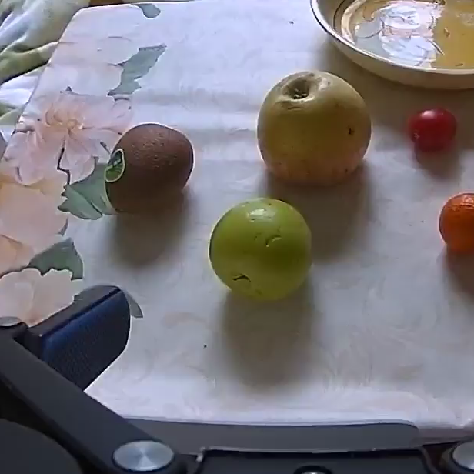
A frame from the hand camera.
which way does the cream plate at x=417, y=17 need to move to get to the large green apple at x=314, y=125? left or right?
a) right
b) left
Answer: b
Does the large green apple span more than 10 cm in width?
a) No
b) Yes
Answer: a
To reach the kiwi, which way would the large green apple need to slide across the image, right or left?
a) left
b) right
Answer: a
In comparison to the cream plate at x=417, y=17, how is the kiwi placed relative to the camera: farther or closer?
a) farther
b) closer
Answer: b
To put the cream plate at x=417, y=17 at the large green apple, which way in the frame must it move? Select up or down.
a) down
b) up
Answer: a
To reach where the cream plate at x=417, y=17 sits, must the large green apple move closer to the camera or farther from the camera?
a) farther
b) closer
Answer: a
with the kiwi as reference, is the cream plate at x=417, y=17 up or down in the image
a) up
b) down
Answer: a
